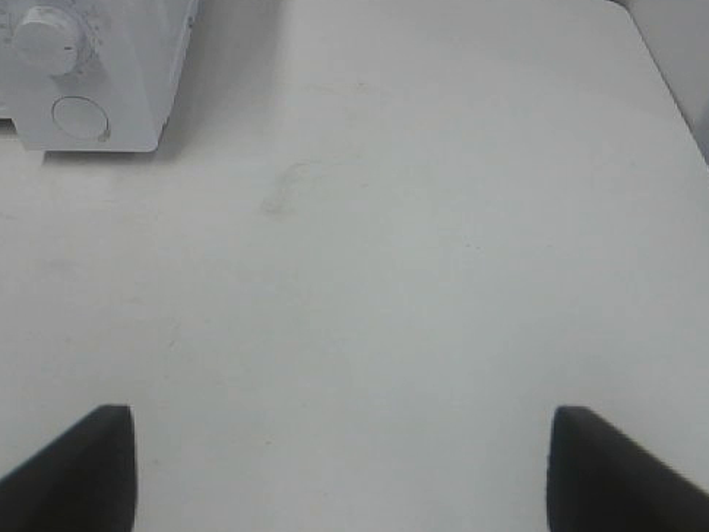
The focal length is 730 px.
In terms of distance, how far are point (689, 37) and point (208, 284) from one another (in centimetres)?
43.0

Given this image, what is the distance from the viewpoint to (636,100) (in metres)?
0.599

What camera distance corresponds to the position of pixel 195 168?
0.528m

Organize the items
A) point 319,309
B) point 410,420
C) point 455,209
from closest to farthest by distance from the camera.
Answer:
point 410,420 → point 319,309 → point 455,209

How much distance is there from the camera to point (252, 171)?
527mm

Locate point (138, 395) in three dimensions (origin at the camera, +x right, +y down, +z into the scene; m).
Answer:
(-0.119, 0.071, 0.401)

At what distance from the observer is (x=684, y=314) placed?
0.449 metres

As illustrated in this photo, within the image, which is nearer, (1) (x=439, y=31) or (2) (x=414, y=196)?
(2) (x=414, y=196)

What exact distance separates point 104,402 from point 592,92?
0.447 m

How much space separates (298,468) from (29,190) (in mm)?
285

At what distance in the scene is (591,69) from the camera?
2.059ft

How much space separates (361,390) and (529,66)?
1.177ft

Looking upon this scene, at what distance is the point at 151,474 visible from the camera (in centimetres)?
37.1

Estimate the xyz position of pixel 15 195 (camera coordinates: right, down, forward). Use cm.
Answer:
(-23.4, -4.9, 50.5)

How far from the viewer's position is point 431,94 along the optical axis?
0.596m

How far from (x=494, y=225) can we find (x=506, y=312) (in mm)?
75

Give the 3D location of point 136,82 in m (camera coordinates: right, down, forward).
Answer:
(-0.140, -0.118, 0.471)

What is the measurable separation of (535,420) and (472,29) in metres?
0.400

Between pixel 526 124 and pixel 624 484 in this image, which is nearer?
pixel 624 484

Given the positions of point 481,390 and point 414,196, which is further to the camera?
point 414,196

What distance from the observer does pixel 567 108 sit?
1.931 feet

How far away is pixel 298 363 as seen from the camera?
0.417 meters

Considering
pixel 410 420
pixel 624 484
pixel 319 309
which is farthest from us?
pixel 319 309
